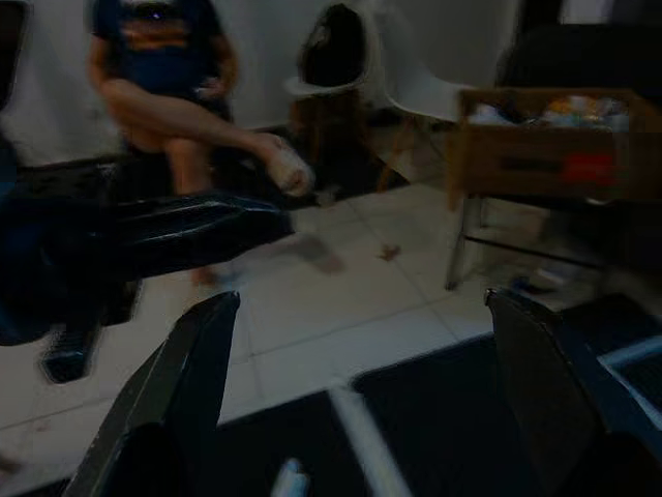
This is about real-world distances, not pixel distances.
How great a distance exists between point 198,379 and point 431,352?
106.4 centimetres

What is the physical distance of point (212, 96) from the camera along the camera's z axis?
1345 mm

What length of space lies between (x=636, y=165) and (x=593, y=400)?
1.05 meters

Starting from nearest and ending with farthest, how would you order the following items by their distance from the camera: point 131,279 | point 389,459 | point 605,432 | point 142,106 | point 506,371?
point 605,432 → point 506,371 → point 131,279 → point 389,459 → point 142,106

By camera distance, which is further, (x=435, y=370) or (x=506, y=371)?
(x=435, y=370)

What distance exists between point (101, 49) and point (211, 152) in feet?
1.87

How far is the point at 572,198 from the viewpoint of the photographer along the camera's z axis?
97.2 centimetres

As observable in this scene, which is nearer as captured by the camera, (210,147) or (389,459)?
(389,459)

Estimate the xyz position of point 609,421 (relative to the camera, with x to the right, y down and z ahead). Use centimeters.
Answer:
(4.3, 2.8, 6.5)

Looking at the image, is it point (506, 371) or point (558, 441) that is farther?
point (506, 371)

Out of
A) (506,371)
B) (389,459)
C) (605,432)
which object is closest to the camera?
(605,432)

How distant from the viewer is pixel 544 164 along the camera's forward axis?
93.7 centimetres

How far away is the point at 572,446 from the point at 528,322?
0.02m

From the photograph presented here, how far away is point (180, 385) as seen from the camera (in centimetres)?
7.3

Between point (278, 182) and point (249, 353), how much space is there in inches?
18.55

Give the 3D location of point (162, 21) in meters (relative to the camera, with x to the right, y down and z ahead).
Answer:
(-0.515, -0.675, 1.301)

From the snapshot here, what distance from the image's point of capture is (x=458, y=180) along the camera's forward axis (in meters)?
1.01

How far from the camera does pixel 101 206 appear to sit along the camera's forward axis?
0.16m

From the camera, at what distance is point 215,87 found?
137.3 centimetres

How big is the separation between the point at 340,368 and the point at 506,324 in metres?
1.00

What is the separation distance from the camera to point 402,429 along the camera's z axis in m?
0.90

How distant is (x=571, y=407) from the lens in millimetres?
73

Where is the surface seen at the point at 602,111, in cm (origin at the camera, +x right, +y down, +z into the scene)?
(61.1, -28.9, 94.3)
